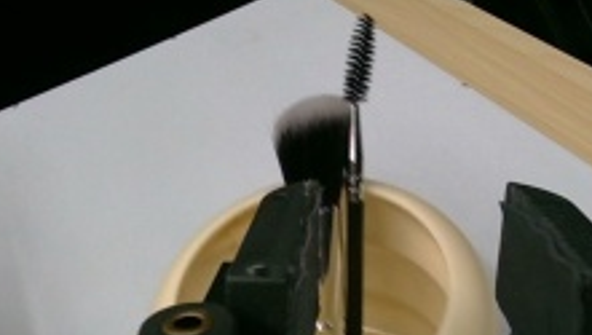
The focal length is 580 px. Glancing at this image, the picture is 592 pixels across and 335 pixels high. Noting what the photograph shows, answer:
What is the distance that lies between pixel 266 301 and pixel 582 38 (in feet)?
4.626

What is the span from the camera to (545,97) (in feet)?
1.232

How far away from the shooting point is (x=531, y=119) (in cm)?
36.4

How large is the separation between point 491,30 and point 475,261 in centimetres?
32.2

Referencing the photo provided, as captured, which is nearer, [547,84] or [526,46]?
[547,84]

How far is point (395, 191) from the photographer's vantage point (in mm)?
184

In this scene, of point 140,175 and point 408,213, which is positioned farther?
point 140,175

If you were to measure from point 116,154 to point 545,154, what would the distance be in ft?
0.855

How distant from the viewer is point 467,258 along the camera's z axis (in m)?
0.163

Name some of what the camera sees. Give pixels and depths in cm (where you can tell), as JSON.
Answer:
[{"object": "holder", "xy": [416, 306], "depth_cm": 21.9}, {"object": "fluffy makeup brush", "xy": [312, 132], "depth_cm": 17.1}, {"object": "thin spiral wand", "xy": [360, 46]}]

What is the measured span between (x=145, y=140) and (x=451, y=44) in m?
0.232

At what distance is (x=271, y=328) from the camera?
7.3cm

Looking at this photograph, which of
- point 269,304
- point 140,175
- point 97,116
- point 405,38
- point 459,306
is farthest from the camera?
point 405,38

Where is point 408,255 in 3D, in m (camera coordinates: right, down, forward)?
(0.039, 0.030, 0.197)

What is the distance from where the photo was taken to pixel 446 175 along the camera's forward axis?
314 mm

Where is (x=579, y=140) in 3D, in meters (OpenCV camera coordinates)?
(0.174, -0.017, 0.342)

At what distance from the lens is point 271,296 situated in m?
0.073

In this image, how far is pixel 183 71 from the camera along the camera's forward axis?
0.434 metres
